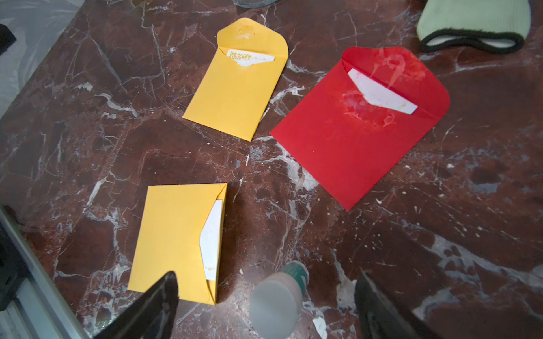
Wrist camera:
Which way should the green glove slide to get closer to the centre of the photo, right or left?
[A] right [B] left
Answer: B
In the camera's view, would moving the gripper a little to the left bring it sideways nearer to the red envelope?
[A] yes [B] no
Answer: B
If this photo were rotated a quarter turn anticlockwise, which part would the green glove end up in, top or bottom?
[A] top [B] bottom
Answer: A
If the red envelope is the target, is a leftward correction in the camera view the wrong move?
[A] yes [B] no
Answer: A
